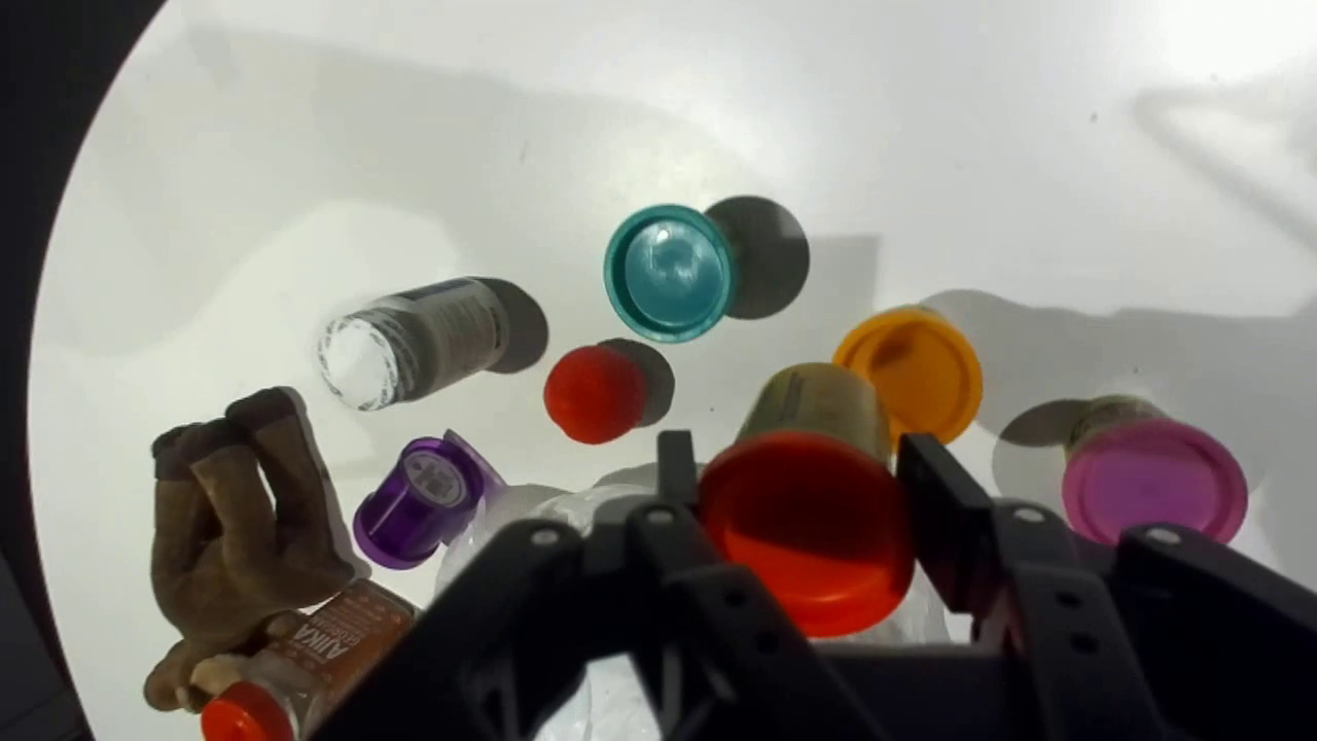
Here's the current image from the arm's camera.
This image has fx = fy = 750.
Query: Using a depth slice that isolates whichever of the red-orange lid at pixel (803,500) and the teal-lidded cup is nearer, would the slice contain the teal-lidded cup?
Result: No
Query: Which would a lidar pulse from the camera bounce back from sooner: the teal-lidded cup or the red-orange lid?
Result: The red-orange lid
